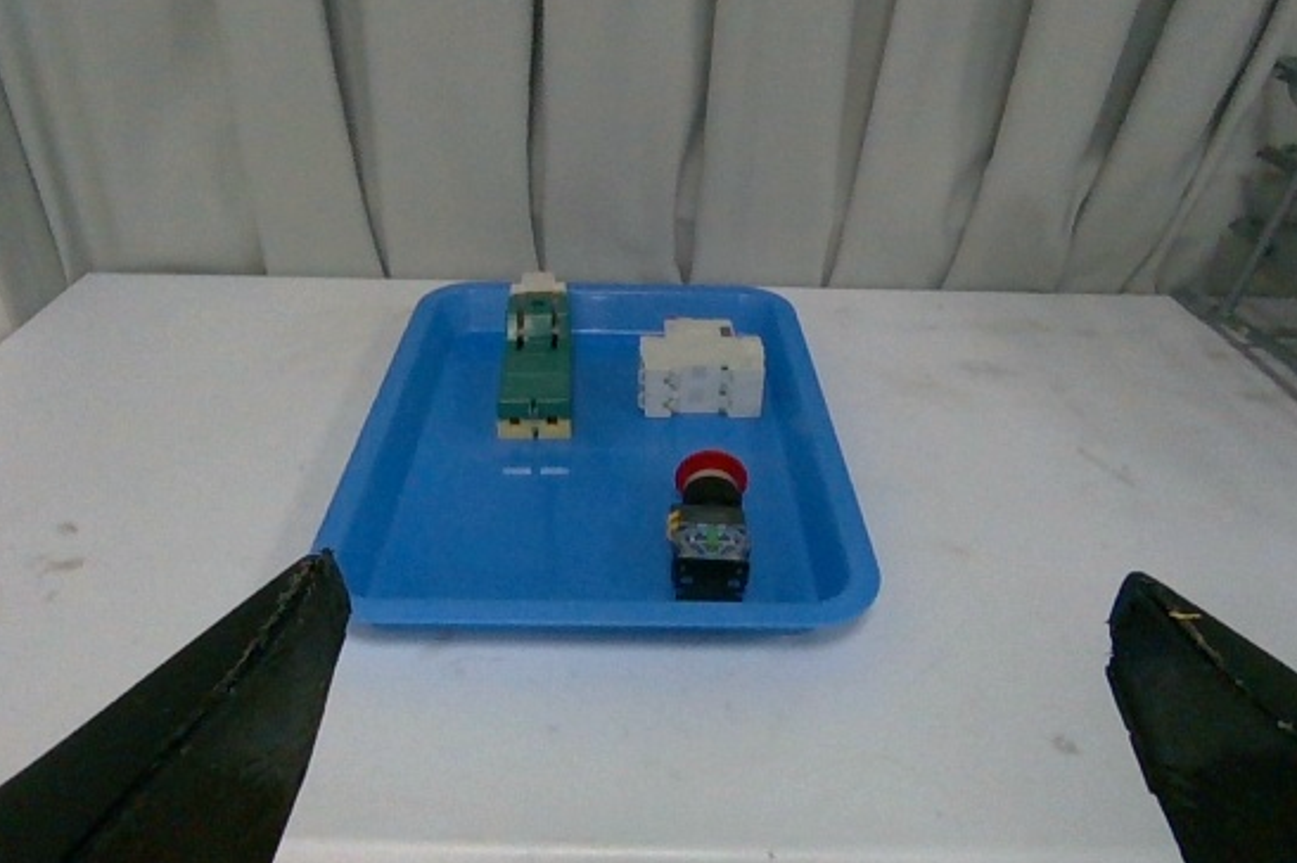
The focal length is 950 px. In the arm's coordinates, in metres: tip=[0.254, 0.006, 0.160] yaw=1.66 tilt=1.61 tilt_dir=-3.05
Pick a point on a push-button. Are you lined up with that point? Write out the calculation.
Push-button: at (705, 525)
Going straight down, the gripper lands: below the picture
Error right in the picture ~ 0.035 m
Error up in the picture ~ 0.286 m
Picture right, in the arm's axes = (cos(yaw), sin(yaw)) = (cos(1.66), sin(1.66)) = (-0.089, 0.996)
Picture up, in the arm's axes = (-sin(yaw), cos(yaw)) = (-0.996, -0.089)
Move = error right * picture right + error up * picture up = 0.035 * (-0.089, 0.996) + 0.286 * (-0.996, -0.089) = (-0.288, 0.009) m
Target = tip + move = (0.254, 0.006) + (-0.288, 0.009) = (-0.034, 0.015) m
Distance to move = sqrt((-0.288)**2 + 0.009**2) = 0.288 m
Lined up (within 0.02 m)? 0.288 >= 0.02, so no
